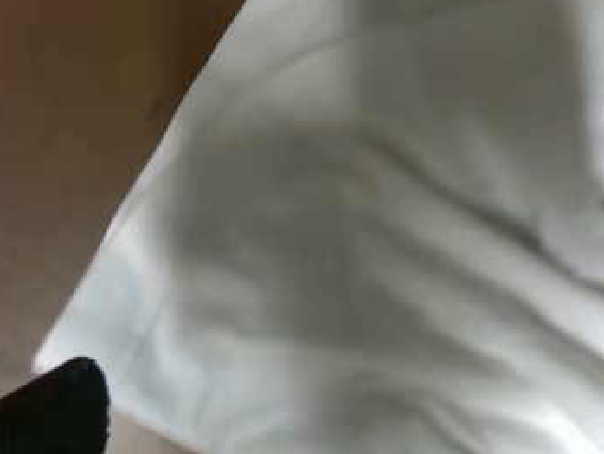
Q1. Left or right: where is the white cloth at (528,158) relative to the jaws?
A1. right

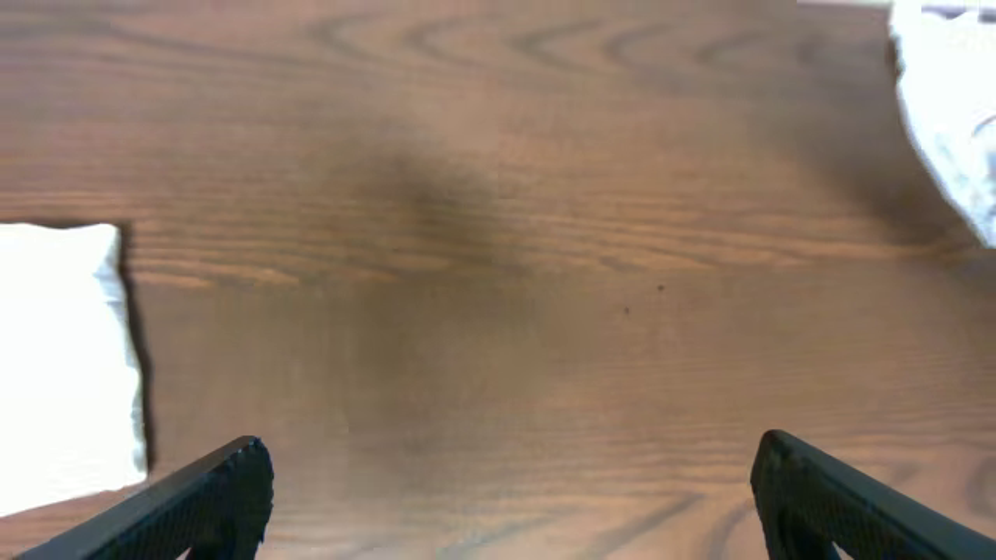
Q2. Left or right: where is the white cloth at (70,378) relative to the jaws?
A2. left

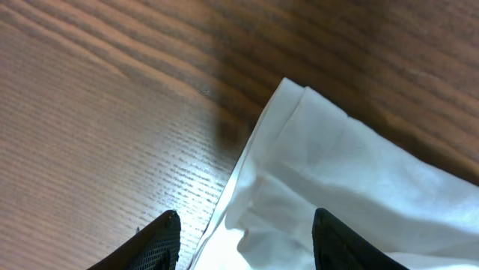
Q3. Left or right: where is the white cloth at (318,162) relative to the jaws?
A3. right

